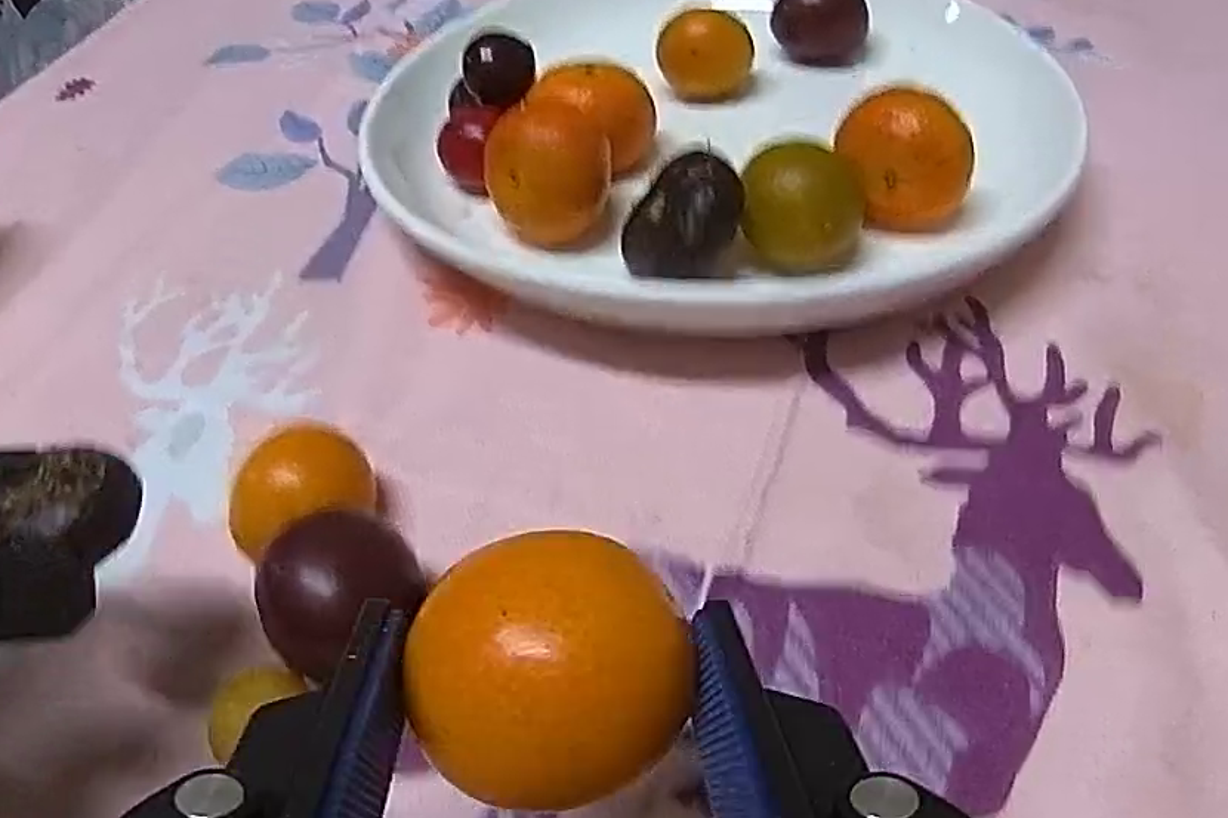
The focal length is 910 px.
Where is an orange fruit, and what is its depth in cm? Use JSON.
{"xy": [548, 654], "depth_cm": 10.3}
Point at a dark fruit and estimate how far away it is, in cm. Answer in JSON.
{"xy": [335, 561], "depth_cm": 17.7}
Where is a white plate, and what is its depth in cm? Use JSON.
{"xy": [934, 40], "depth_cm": 32.8}
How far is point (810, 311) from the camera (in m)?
0.22
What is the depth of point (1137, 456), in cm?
19.6
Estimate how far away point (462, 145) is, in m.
0.29
